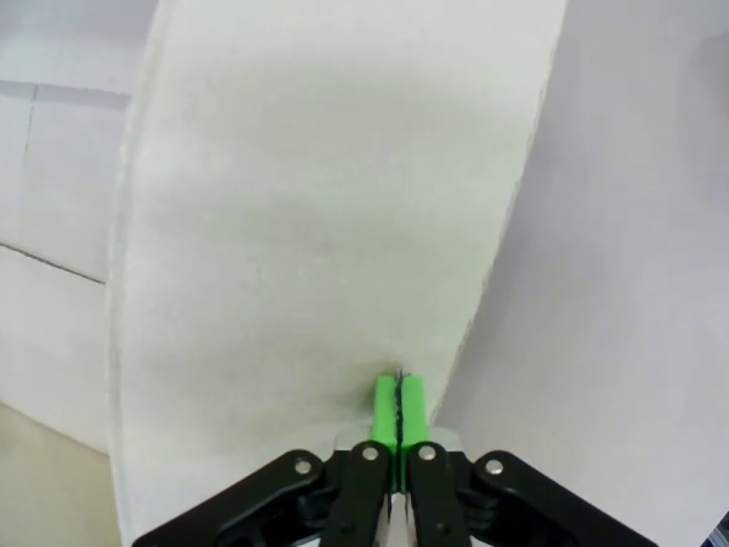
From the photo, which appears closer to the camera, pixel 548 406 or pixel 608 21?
pixel 608 21

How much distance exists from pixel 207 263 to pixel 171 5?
0.212 feet

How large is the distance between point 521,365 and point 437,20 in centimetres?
17.8

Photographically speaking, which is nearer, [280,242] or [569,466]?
[280,242]

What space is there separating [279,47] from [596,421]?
0.26m

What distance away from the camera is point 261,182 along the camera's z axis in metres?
0.10

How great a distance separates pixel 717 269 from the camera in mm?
203

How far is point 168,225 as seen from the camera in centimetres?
9.9

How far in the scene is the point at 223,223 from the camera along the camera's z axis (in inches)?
4.05

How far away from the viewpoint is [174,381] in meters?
0.11

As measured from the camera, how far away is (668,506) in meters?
0.26

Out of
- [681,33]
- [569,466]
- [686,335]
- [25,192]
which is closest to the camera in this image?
[681,33]

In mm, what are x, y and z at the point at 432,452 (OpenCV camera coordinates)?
(16, 43, 99)

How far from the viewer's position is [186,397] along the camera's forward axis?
117 millimetres

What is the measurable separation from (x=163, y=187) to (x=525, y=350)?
18.9 centimetres

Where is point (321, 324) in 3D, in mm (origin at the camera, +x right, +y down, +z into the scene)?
(-12, 14, 120)

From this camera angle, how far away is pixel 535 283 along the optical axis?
0.20m

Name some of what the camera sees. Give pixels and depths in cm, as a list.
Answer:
- pinkish bench (619, 283): 20.5 cm
